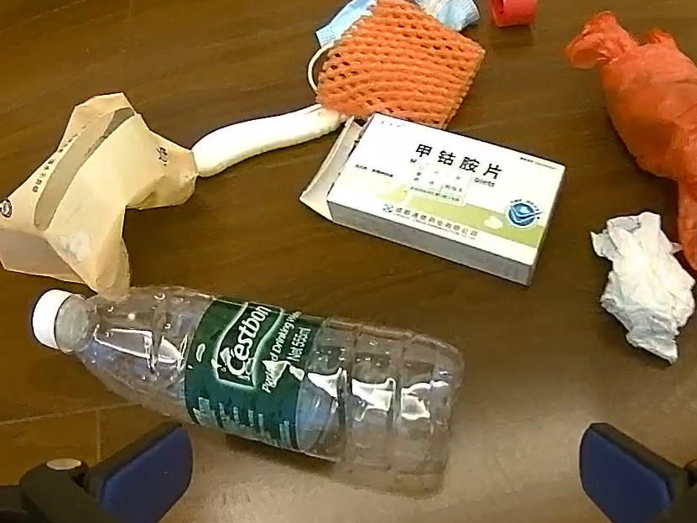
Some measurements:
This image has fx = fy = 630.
What does the bottle measure across (cm)? Roughly is fine. -> That'd be about 6cm.
Can you measure the red plastic bag @ x=661, y=101 to the bottle @ x=358, y=396 (cm)? Roughly is fine. -> My estimate is 24cm.
